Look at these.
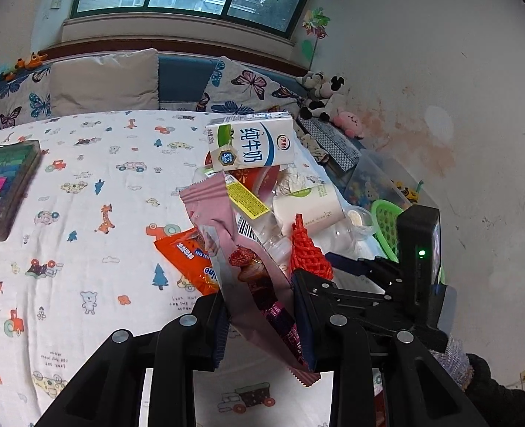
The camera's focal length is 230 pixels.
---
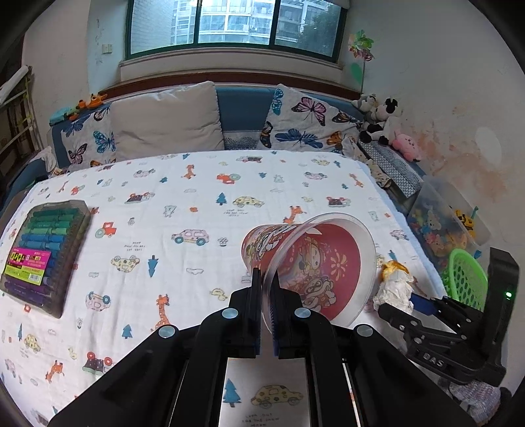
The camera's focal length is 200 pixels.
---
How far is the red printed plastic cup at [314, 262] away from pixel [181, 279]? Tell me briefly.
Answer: approx 16.9cm
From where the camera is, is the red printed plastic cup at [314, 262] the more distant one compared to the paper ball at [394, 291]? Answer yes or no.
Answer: no
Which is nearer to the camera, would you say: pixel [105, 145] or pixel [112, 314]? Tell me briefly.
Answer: Pixel [112, 314] is closer to the camera.
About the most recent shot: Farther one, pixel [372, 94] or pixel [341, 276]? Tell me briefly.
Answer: That's pixel [372, 94].
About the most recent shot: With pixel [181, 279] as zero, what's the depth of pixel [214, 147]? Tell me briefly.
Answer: Looks like 74.2cm.
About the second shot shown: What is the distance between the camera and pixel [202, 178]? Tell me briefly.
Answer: 37.1cm from the camera.
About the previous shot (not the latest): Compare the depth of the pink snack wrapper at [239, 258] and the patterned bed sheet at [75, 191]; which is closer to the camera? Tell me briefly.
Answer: It looks like the pink snack wrapper is nearer.
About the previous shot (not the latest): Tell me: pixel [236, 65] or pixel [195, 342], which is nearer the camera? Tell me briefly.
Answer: Pixel [195, 342] is nearer.
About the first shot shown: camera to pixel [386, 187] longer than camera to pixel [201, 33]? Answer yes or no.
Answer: no
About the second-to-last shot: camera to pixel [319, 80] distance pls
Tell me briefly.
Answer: About 129.9cm.
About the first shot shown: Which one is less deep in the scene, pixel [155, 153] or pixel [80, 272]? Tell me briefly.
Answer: Pixel [80, 272] is in front.
